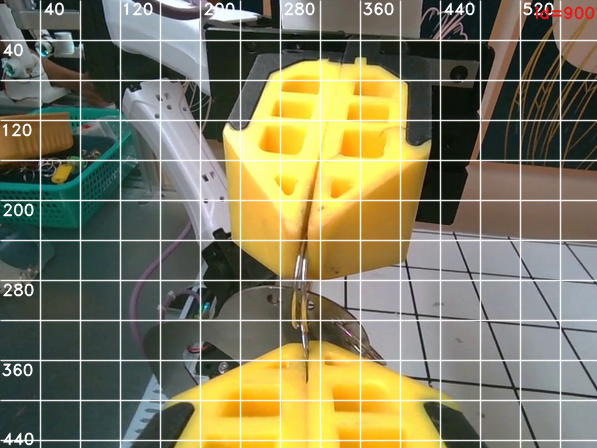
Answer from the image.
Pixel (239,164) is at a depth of 9 cm.
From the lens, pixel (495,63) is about 58 cm away.
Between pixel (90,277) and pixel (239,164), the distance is 56 cm.
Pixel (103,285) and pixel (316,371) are 56 cm apart.
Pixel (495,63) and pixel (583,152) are 24 cm apart.
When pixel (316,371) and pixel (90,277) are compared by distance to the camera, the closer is pixel (316,371).
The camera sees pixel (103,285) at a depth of 54 cm.
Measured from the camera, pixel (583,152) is 65 cm away.
